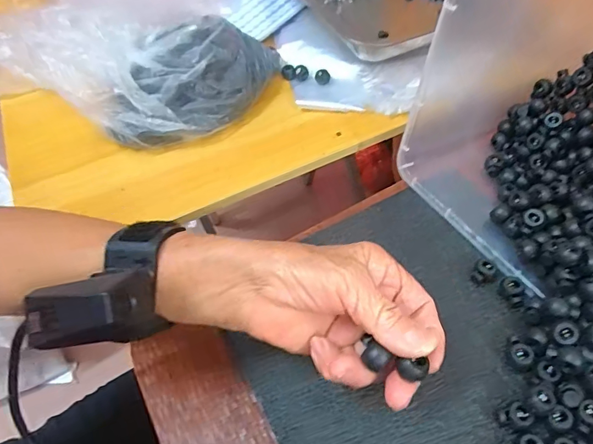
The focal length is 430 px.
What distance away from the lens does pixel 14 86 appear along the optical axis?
0.536m

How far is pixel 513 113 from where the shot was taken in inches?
15.28

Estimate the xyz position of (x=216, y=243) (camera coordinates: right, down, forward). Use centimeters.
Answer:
(-4.6, 1.3, 26.0)

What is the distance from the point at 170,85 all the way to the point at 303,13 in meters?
0.227

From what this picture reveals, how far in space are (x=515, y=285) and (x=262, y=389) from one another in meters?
0.196

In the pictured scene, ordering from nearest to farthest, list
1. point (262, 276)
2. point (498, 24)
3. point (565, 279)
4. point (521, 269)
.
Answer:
1. point (262, 276)
2. point (565, 279)
3. point (521, 269)
4. point (498, 24)

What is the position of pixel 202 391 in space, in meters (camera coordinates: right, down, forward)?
(-0.063, 0.117, 0.307)

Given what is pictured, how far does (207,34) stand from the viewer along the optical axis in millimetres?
455

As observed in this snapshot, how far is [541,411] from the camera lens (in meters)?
0.241

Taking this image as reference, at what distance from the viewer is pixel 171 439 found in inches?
11.53

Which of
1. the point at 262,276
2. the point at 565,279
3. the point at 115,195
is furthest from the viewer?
the point at 115,195

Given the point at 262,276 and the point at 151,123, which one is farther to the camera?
the point at 151,123

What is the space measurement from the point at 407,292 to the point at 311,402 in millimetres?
99

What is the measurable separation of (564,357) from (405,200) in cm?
17.7

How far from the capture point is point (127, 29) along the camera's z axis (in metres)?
0.485

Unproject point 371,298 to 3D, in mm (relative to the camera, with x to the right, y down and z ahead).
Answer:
(40, 41, 228)

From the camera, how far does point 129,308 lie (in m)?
0.220

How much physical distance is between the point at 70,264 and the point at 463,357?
0.863 ft

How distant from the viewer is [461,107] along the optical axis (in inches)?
18.11

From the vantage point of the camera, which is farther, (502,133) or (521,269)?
(502,133)

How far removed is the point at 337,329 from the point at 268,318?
0.045 metres

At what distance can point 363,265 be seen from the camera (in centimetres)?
24.5

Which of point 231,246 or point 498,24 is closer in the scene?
point 231,246
